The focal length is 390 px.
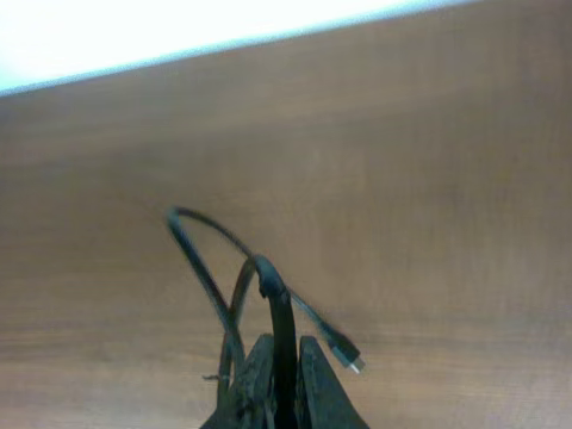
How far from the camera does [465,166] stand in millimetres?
367

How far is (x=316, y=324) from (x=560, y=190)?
0.815 feet

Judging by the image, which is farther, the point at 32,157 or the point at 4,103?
the point at 4,103

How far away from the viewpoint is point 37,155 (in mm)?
545

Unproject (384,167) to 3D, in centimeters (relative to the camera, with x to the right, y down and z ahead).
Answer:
(10.0, -4.8, 39.0)

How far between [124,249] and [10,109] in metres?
0.35

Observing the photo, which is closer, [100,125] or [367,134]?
[367,134]

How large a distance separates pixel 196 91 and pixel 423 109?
0.922ft

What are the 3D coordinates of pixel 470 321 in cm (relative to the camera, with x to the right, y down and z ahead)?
(15.5, 9.0, 32.3)

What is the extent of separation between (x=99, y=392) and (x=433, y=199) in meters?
0.39

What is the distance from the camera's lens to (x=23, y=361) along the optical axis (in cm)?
43.9

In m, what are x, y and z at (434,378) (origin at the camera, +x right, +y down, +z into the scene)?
(0.123, 0.136, 0.317)

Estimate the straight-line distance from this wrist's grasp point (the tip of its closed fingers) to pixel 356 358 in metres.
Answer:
0.27

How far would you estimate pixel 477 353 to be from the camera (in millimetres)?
314

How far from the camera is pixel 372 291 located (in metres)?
0.35

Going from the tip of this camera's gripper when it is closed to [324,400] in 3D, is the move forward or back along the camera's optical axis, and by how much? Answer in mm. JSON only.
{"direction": "back", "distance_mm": 33}

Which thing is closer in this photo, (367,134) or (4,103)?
(367,134)

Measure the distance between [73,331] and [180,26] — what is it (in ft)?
1.36

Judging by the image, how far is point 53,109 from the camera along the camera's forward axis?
568mm

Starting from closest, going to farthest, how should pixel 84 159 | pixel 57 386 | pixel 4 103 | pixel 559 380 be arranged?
pixel 559 380 < pixel 57 386 < pixel 84 159 < pixel 4 103

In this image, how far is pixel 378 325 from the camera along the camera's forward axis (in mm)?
343

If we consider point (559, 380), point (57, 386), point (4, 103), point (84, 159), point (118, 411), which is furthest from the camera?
point (4, 103)

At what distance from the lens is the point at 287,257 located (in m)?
0.39

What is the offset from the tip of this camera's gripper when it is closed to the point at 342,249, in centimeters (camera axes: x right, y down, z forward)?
(5.4, -0.1, 28.0)

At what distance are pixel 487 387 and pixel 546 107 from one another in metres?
0.26

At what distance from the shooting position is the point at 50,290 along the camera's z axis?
462 mm

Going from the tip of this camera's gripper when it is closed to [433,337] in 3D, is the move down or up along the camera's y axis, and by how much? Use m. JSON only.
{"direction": "down", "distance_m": 0.070}
